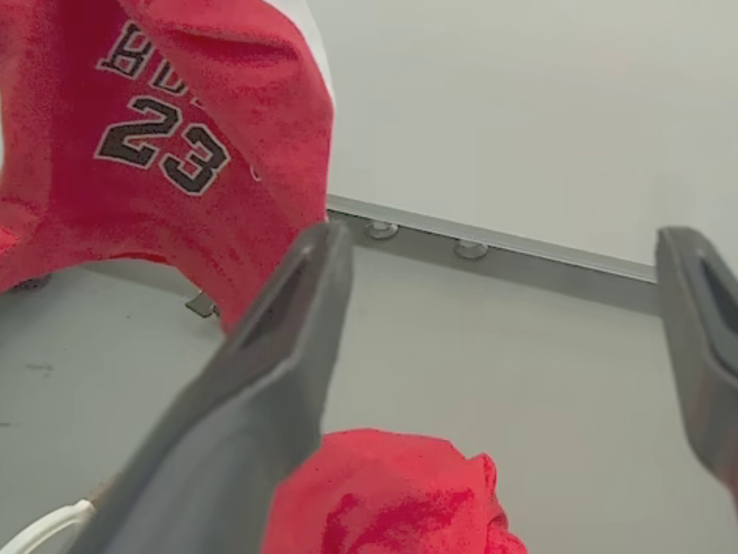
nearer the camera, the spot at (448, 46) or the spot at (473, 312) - The spot at (448, 46).
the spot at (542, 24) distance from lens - 63.3 cm.
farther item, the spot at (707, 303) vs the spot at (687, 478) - The spot at (687, 478).
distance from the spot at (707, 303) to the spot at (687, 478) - 62.6 cm.
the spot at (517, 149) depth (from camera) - 71.9 cm.
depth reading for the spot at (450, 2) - 65.6 cm.
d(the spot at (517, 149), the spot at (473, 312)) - 19.1 cm.
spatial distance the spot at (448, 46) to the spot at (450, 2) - 4.2 cm.
